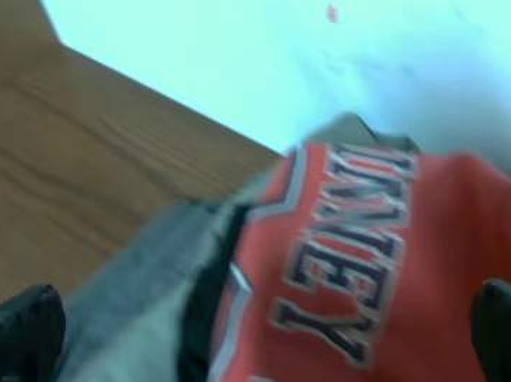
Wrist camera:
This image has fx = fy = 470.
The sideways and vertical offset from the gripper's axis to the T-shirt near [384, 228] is 5.7 cm to the right and 6.5 cm down.
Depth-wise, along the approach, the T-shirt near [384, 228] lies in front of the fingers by 11.5 cm.
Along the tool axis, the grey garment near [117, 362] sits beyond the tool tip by 9.1 cm.
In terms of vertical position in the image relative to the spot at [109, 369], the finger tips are further up.
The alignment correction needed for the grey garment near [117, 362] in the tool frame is 7.6 cm to the left and 13.2 cm down.
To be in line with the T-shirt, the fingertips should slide 5.7 cm to the right.
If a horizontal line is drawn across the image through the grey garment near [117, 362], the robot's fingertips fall above it.
